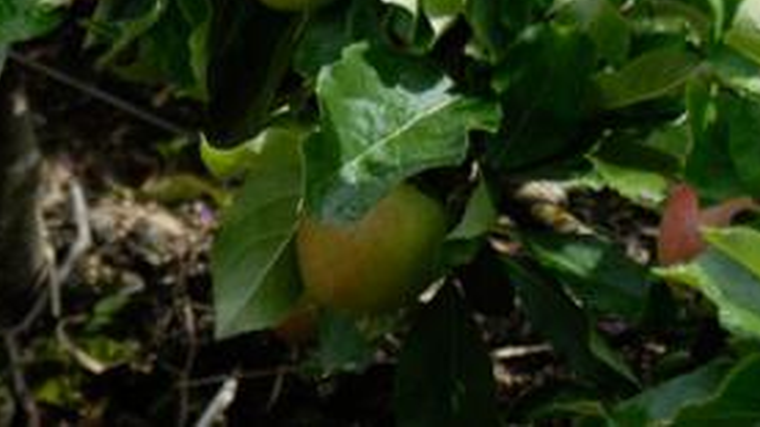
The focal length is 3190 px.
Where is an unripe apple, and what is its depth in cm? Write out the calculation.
Location: (373, 254)
Edge pixels: (304, 282), (447, 219)
Size in the image = sqrt((447 - 304)^2 + (282 - 219)^2) = 156 px
Physical size: about 5.9 cm
Distance from the camera = focal length * physical size / size in the image = 3190 * 5.9 / 156 = 120.6 cm
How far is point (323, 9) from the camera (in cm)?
122.7
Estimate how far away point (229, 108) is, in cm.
126.1
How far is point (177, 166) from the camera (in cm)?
199.1
